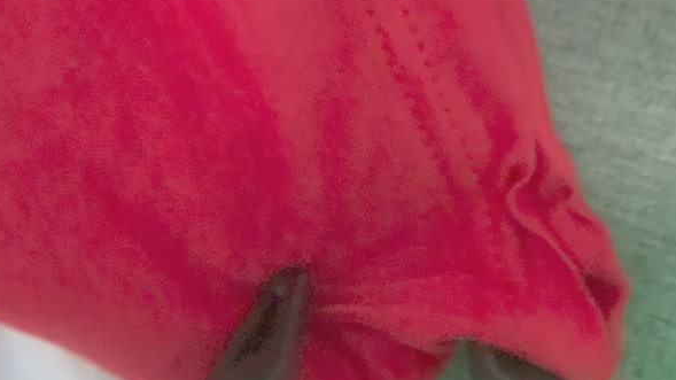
Q: quick q: the point at (x=643, y=339) under 40 millimetres from the cam?
A: no
Q: Distance of the point at (x=642, y=287) from the lens (millimetres)? Leave out the unit.
A: 92
Q: How far does the point at (x=605, y=35) lie from the point of view of this shot (millimetres)? Leave out the unit.
A: 90
Q: Can you tell if the point at (x=583, y=6) is more than 200 millimetres away from the camera?
A: no
Q: Estimate the real-world distance between the point at (x=642, y=287) and the point at (x=597, y=113). Use millimetres. Leave out the unit.
A: 30
Q: distance from camera to the point at (x=597, y=113) (millimetres)? Leave out the unit.
A: 91
Q: Report the depth value at the point at (x=591, y=184). Use millimetres. Leave out the unit.
A: 92
Q: The point at (x=618, y=170) closer than 200 millimetres to the lens?
A: yes
